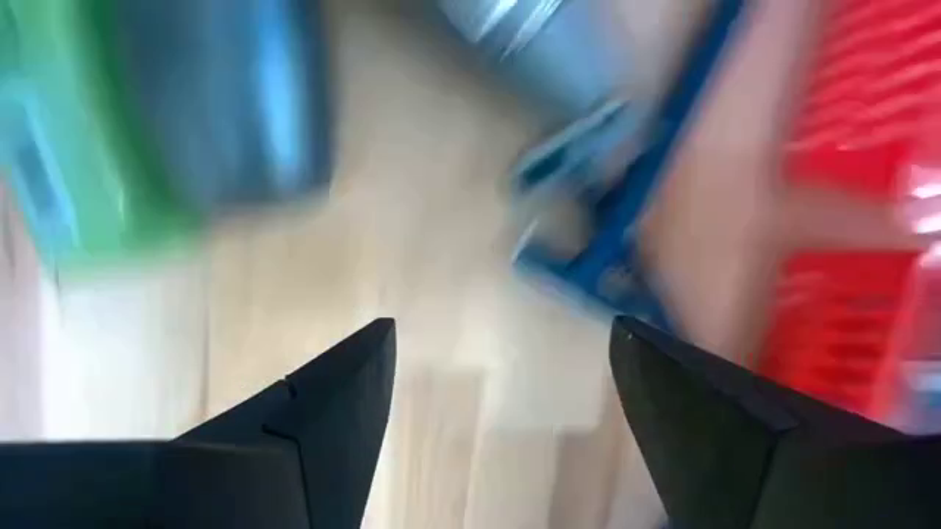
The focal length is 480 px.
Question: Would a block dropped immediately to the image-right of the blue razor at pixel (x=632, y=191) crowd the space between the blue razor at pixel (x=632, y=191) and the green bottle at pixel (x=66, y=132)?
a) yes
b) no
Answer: b

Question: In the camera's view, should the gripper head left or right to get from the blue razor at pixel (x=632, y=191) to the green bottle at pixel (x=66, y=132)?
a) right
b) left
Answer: b

